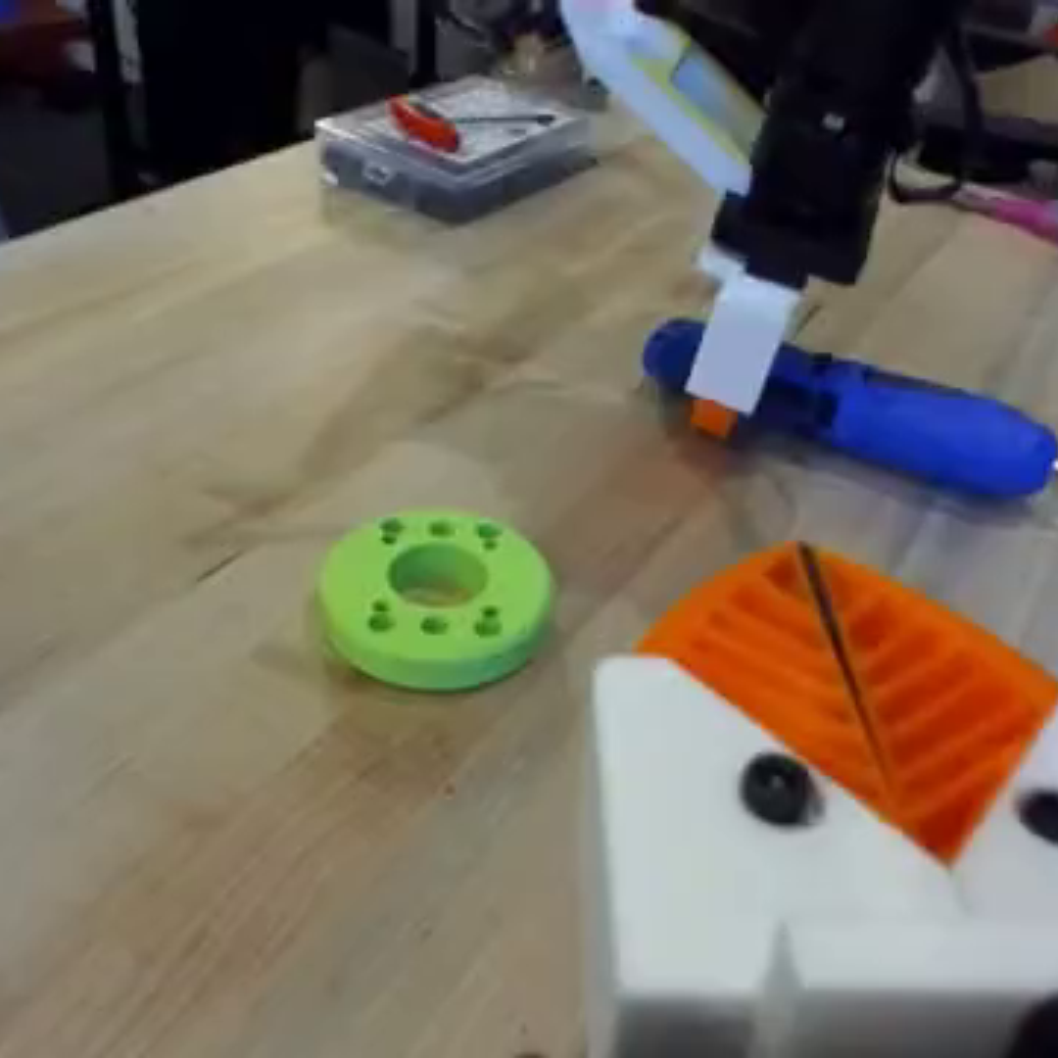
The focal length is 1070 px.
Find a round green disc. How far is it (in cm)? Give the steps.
Position in the image: (436, 574)
Opposite edges: (321, 601), (553, 601)
Size in pixels = 553 − 321 = 232 px
True size ≈ 8.6 cm
Distance = focal length × true size / size in pixels = 1070 × 8.6 / 232 = 39.7 cm
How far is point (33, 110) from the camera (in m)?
3.19
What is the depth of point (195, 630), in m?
0.40
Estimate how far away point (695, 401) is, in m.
0.53
